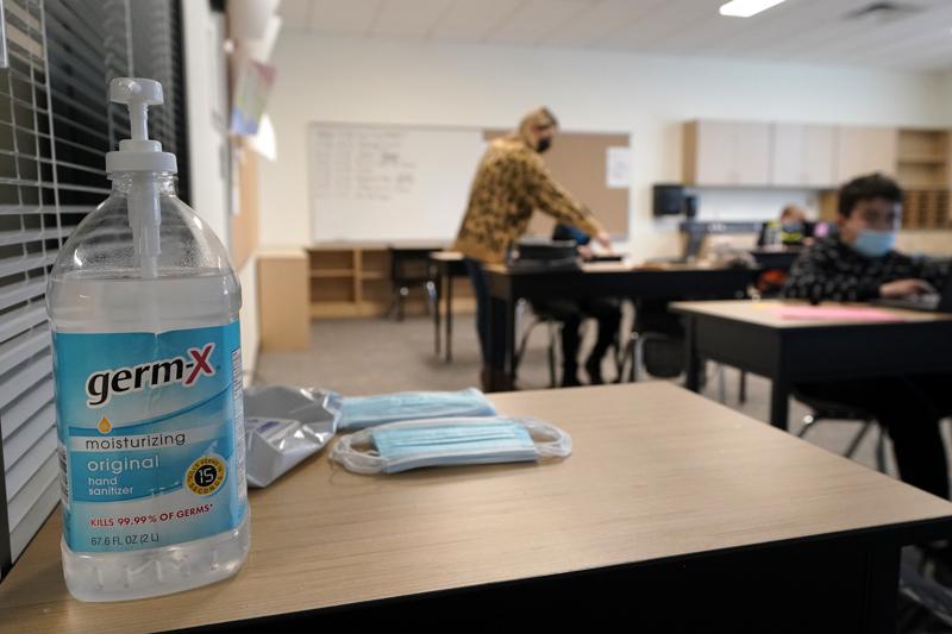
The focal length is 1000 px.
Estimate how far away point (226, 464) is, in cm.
74.9
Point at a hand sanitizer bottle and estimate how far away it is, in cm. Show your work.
Location: (146, 384)
Endpoints: (136, 81), (154, 595)
Apparent size = √((154 - 136)² + (595 - 81)²) = 514 px
True size ≈ 37.8 cm
Depth = focal length · true size / apparent size = 1000 · 37.8 / 514 = 73.5 cm
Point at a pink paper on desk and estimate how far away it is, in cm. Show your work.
Location: (835, 313)
Endpoints: (772, 311), (904, 320)
Apparent size = √((904 - 772)² + (320 - 311)²) = 132 px
True size ≈ 23.7 cm
Depth = focal length · true size / apparent size = 1000 · 23.7 / 132 = 179.5 cm
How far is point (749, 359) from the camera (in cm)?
175.6
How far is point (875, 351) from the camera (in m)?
1.70
